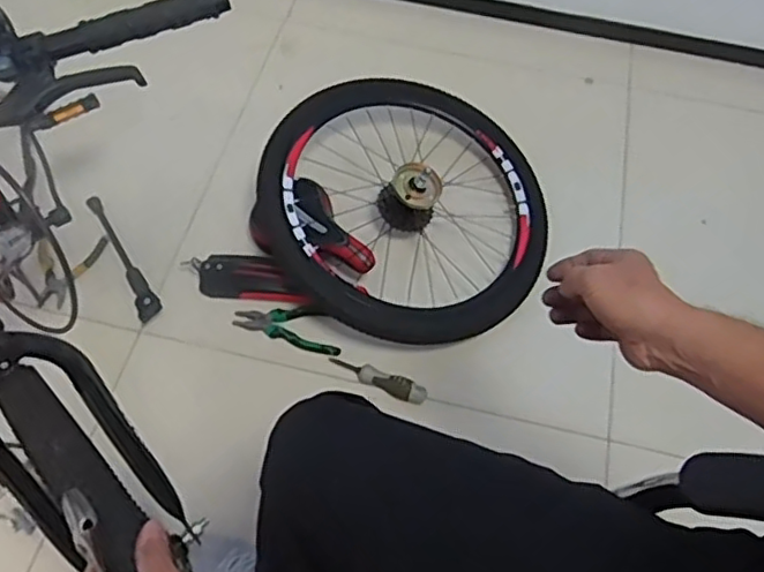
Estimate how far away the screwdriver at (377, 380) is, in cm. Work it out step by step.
Edges: (329, 357), (425, 400)
Real span parallel to the image plane ≈ 17.5 cm
Span in pixels = √((425 - 329)² + (400 - 357)²) = 105 px
Focal length ≈ 700 px
Distance from the camera = focal length · real span / span in pixels = 700 · 17.5 / 105 = 116.7 cm
